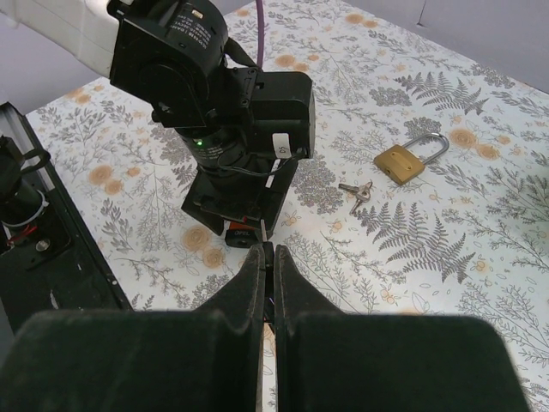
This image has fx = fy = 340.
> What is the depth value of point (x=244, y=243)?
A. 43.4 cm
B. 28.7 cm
A. 43.4 cm
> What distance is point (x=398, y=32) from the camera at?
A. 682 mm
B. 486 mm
A. 682 mm
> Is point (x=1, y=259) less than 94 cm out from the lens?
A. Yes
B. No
A. Yes
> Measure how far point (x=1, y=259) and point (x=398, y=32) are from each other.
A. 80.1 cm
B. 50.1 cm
A. 80.1 cm
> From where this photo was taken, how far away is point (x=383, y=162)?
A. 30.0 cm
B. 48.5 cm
B. 48.5 cm
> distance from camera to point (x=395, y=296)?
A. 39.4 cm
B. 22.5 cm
A. 39.4 cm
